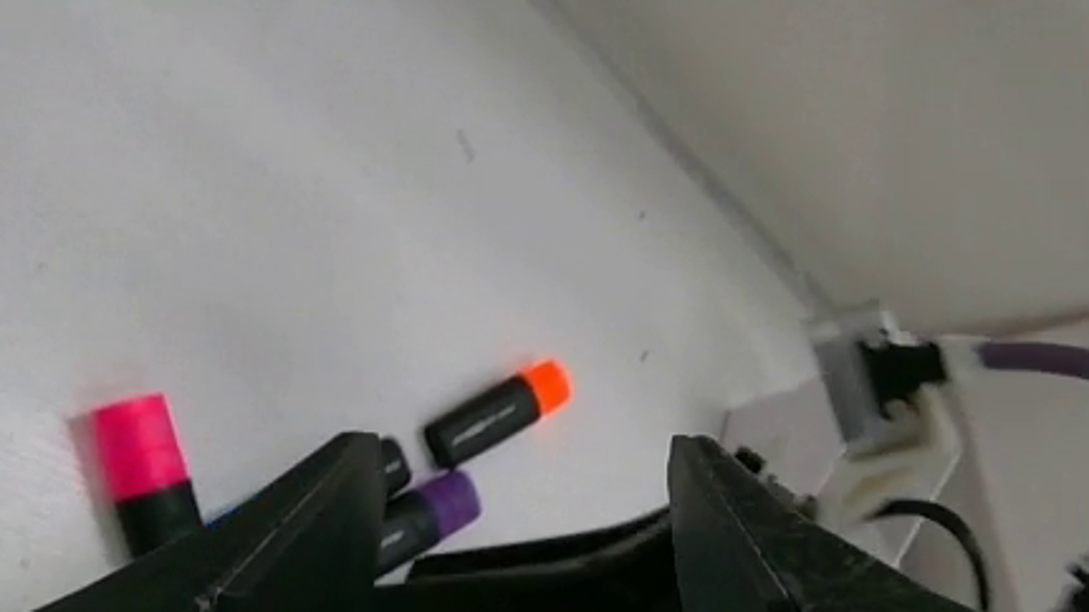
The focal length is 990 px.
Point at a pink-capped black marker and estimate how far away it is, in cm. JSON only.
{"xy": [137, 446], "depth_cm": 33.2}
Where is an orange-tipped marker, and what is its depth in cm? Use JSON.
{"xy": [491, 418], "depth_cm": 48.2}
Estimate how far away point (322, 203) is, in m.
0.454
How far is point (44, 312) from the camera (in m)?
0.334
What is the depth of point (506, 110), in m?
0.598
